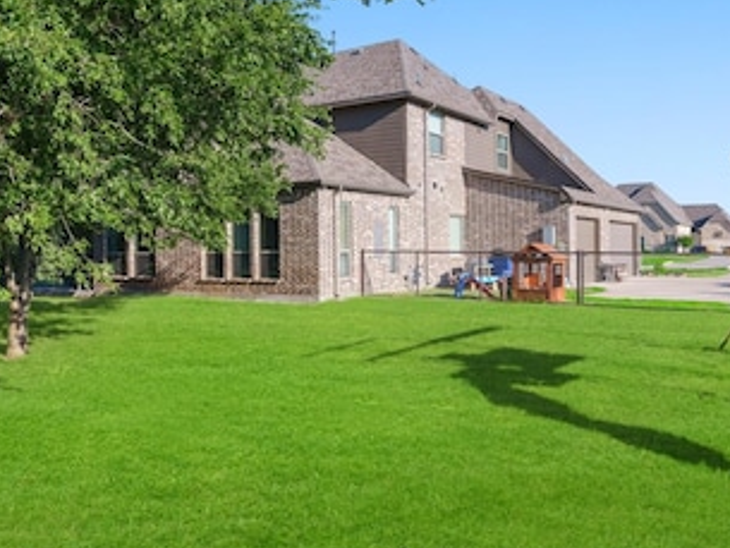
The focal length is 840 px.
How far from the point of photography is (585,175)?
117 feet

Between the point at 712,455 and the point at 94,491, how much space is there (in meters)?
5.07

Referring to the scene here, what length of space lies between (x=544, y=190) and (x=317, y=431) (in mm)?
24000

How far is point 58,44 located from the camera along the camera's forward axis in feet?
25.3

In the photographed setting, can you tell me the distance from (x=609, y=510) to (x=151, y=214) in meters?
7.10

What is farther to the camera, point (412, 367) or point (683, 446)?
point (412, 367)

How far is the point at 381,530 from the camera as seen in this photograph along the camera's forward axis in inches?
218

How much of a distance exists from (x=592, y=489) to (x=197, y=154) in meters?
7.24

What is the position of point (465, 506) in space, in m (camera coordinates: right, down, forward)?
(0.71, 1.63, 5.96)

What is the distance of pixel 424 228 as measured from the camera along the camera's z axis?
29.2 m

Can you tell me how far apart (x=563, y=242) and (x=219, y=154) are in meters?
21.3

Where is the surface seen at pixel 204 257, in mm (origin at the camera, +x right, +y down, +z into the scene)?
(-4852, -526, 25844)

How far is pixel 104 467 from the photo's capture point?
23.8 feet

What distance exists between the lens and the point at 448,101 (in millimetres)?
30045

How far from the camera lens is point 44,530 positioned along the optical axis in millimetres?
5742

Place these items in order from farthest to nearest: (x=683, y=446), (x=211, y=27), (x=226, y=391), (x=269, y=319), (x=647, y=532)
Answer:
(x=269, y=319), (x=226, y=391), (x=211, y=27), (x=683, y=446), (x=647, y=532)

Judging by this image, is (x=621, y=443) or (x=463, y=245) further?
(x=463, y=245)

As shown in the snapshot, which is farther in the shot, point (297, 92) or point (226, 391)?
point (297, 92)

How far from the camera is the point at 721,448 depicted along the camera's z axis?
291 inches

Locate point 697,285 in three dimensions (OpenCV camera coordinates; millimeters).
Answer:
(12587, 440, 31493)

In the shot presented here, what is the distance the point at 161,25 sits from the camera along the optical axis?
8.83m

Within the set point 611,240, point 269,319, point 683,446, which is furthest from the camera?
point 611,240

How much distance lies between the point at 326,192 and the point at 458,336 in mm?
9255
